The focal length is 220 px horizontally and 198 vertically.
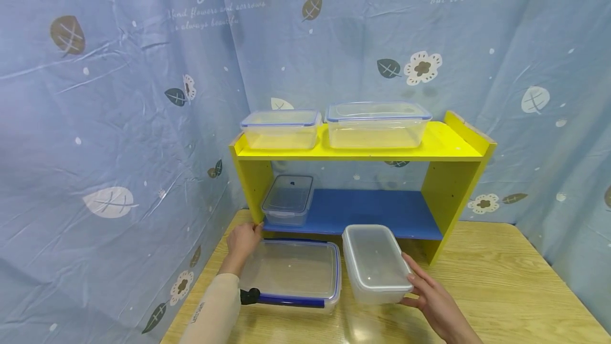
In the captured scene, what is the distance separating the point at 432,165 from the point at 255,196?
0.51 meters

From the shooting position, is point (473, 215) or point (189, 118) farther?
point (473, 215)

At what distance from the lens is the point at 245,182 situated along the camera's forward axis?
1.783 ft

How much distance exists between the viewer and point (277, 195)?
642mm

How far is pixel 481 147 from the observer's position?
421mm

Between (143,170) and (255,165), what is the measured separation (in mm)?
255

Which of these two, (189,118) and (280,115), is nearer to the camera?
(189,118)

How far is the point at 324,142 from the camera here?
20.04 inches

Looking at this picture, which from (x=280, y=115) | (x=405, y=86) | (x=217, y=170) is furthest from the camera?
(x=217, y=170)

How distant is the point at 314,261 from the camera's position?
1.962 ft

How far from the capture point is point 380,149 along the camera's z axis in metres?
0.45

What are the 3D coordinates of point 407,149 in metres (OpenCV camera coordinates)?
(0.206, -0.051, 0.446)

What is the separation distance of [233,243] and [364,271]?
0.32 m

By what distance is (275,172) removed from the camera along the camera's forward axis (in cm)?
76.3

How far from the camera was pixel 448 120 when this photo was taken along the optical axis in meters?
0.55

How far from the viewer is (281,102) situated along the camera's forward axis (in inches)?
23.98

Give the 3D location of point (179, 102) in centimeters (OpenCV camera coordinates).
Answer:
(-28.3, -17.5, 50.5)

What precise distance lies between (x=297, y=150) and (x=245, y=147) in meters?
0.13

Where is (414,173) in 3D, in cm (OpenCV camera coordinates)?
(35.0, 0.5, 70.6)

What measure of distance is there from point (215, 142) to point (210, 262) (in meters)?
0.43

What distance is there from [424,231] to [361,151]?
0.32 metres

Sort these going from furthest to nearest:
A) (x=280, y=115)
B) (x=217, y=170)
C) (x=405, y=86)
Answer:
(x=217, y=170) → (x=280, y=115) → (x=405, y=86)

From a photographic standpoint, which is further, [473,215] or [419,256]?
[473,215]
